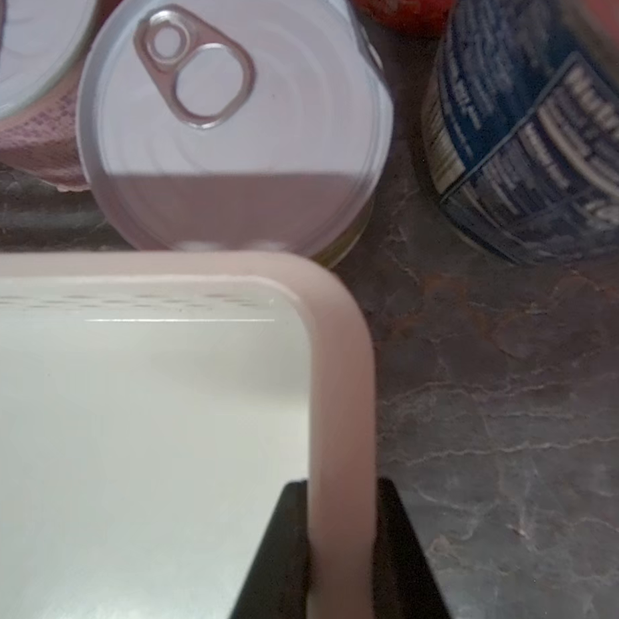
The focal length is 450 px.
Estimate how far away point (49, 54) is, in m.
0.11
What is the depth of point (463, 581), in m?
0.15
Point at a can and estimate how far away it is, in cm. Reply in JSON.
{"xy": [234, 107], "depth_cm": 10.7}
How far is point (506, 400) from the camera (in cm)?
15.7
